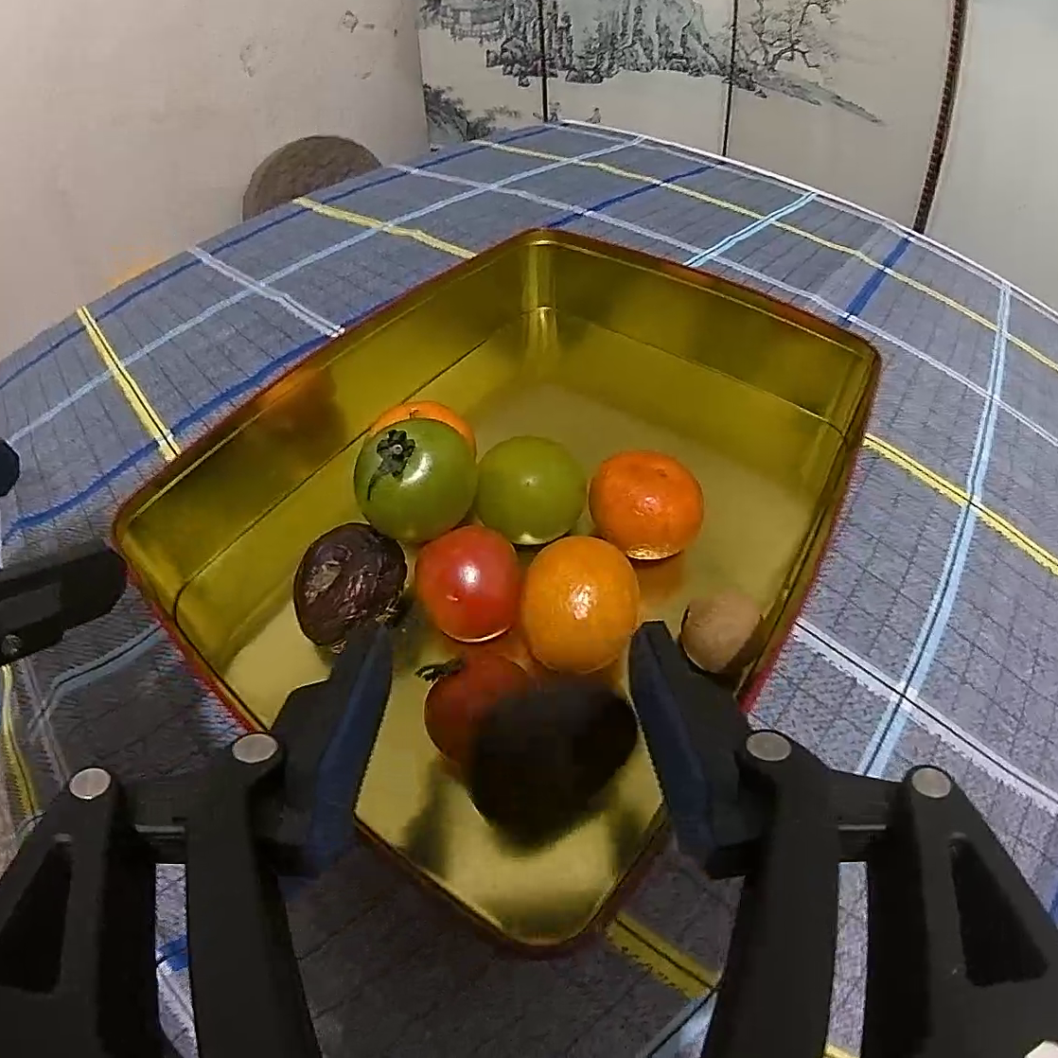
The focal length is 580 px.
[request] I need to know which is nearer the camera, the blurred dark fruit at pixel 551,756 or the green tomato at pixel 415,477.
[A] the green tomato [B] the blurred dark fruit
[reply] B
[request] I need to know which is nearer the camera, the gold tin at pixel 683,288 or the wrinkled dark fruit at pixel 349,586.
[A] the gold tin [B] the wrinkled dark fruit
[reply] B
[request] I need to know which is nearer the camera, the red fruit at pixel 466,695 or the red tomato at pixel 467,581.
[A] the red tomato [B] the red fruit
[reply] B
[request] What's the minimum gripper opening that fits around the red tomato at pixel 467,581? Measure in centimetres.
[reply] 3.2cm
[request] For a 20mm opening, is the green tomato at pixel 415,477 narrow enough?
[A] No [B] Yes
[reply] A
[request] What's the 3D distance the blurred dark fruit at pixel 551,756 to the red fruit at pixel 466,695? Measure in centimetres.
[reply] 2.8cm
